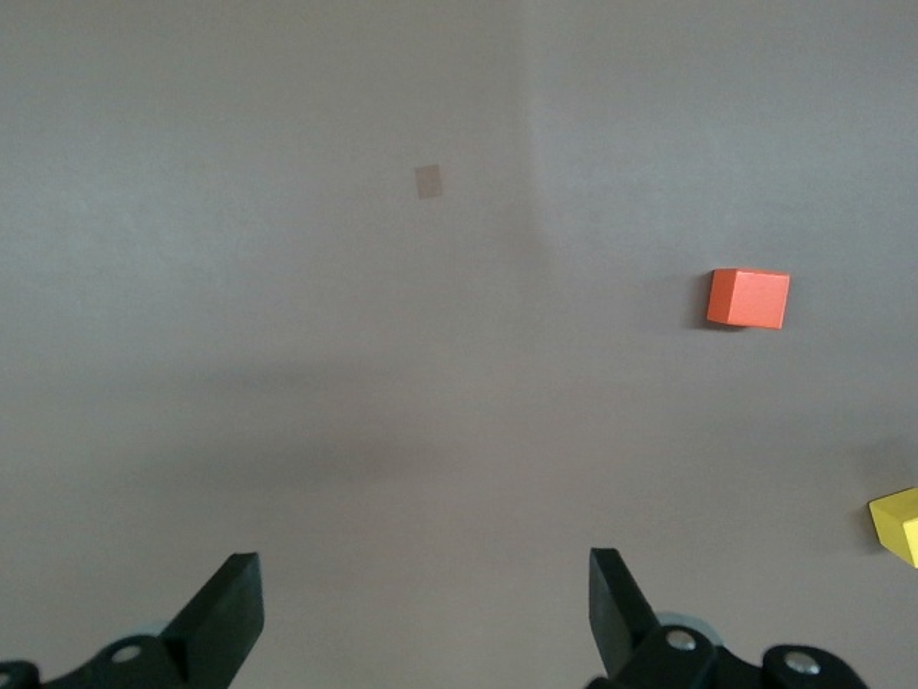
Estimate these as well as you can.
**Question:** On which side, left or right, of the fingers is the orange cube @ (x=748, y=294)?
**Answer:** right

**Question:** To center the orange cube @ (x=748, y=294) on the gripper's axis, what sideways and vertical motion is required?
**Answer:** right: 10.2 inches, up: 3.3 inches

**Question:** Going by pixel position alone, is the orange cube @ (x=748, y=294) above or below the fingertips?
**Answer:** above

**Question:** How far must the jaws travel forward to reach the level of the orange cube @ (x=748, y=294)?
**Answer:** 12.9 inches

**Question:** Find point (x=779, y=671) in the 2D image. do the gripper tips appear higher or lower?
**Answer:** higher

